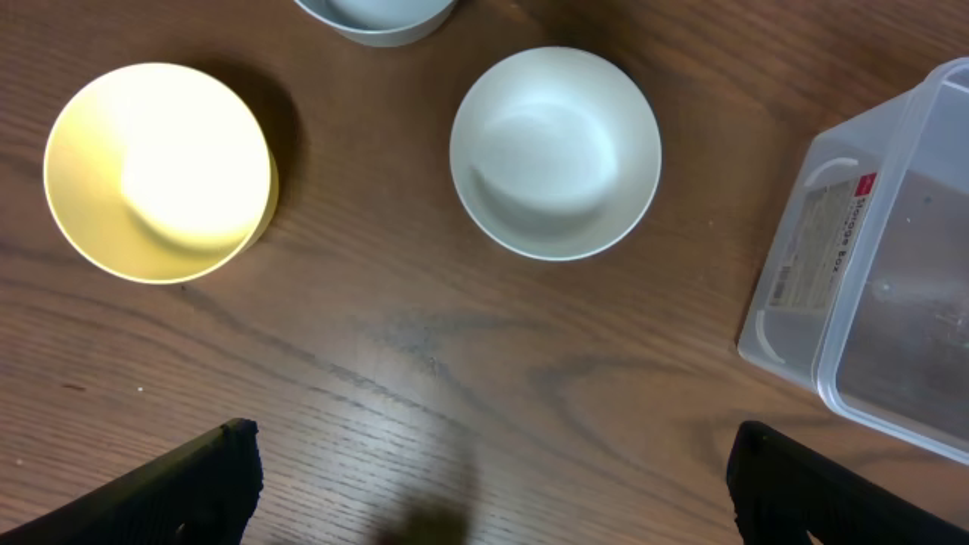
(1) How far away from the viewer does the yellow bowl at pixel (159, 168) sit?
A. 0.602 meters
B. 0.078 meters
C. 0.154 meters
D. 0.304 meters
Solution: D.
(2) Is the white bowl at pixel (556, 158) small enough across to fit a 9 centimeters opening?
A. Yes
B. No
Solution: B.
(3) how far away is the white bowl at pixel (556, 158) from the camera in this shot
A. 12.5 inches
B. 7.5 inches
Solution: A.
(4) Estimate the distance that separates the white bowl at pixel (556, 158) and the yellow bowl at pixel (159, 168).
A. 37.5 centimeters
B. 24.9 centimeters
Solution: B.
